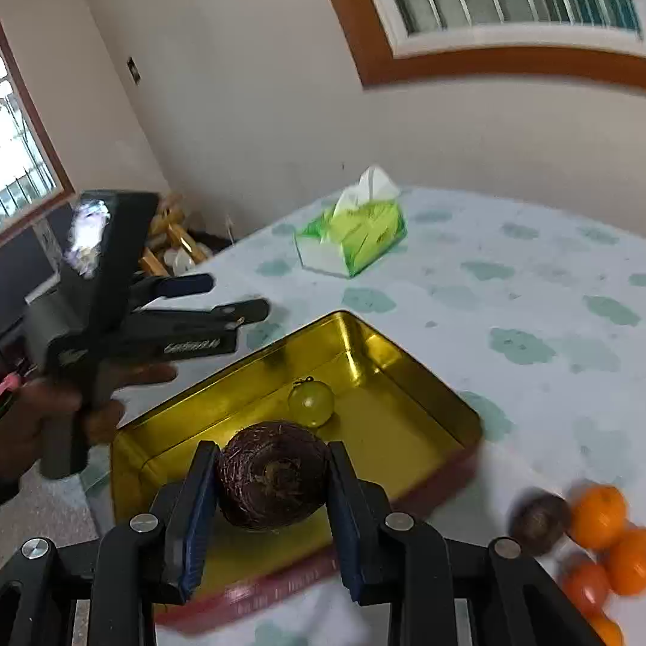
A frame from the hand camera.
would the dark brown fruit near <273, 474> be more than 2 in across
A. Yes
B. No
B. No
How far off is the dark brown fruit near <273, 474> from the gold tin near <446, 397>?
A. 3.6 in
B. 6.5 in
B. 6.5 in
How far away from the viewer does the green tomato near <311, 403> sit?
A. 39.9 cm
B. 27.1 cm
B. 27.1 cm
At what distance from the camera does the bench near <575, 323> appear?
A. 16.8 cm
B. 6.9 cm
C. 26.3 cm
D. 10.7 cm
C. 26.3 cm
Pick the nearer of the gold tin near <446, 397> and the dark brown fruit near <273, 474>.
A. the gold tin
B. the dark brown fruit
B. the dark brown fruit
